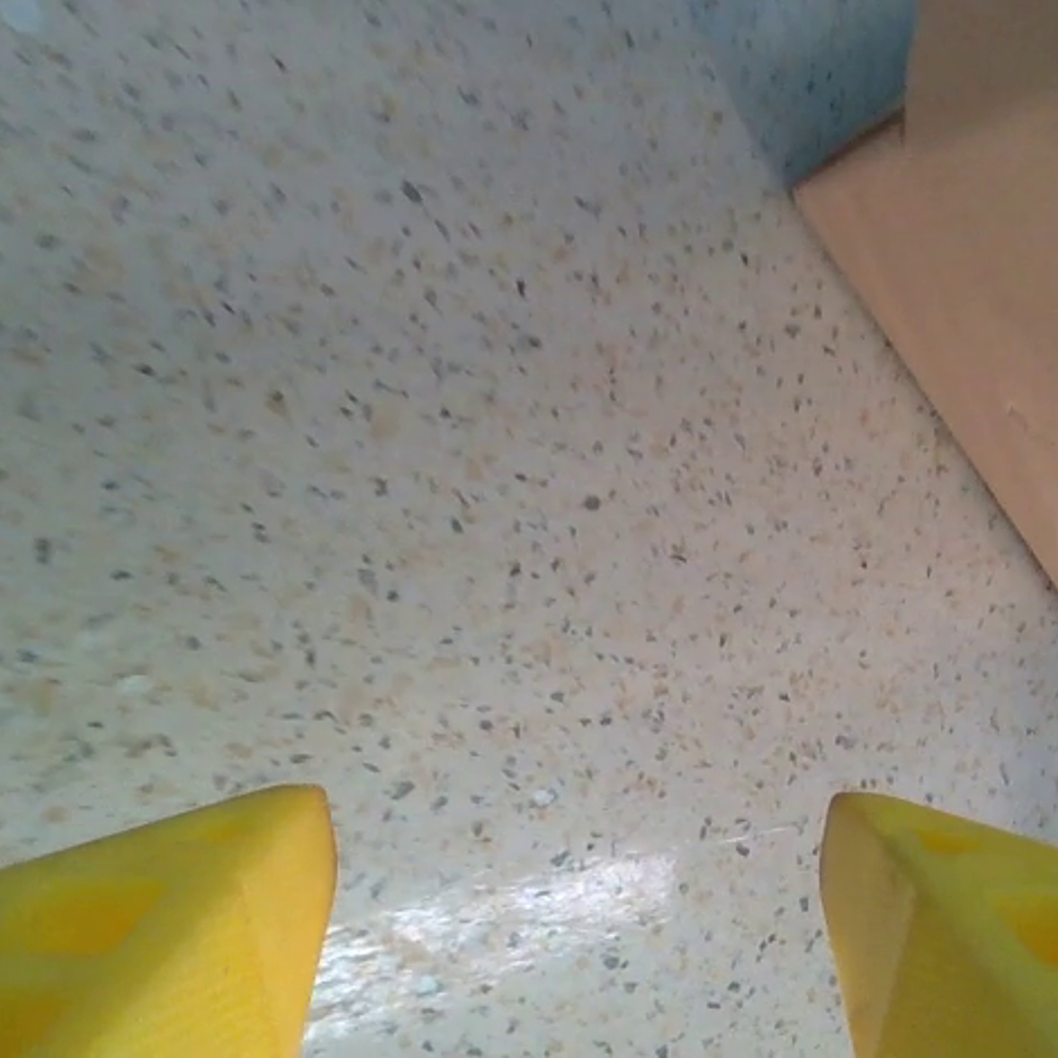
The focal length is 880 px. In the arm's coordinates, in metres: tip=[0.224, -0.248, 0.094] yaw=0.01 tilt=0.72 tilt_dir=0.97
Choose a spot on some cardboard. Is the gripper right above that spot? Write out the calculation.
Cardboard: at (1056, 235)
Spot straight below the gripper: (382, 731)
Offset right in the picture ~ 0.107 m
Offset up in the picture ~ 0.093 m
Picture right, in the arm's axes = (cos(yaw), sin(yaw)) = (cos(0.01), sin(0.01)) = (1.000, 0.010)
Picture up, in the arm's axes = (-sin(yaw), cos(yaw)) = (-0.010, 1.000)
Move = offset right * picture right + offset up * picture up = 0.107 * (1.000, 0.010) + 0.093 * (-0.010, 1.000) = (0.106, 0.094) m
Goal = tip + move = (0.224, -0.248) + (0.106, 0.094) = (0.330, -0.154) m
Distance to move = sqrt(0.106**2 + 0.094**2) = 0.142 m
Lined up (within 0.02 m)? 0.142 >= 0.02, so no
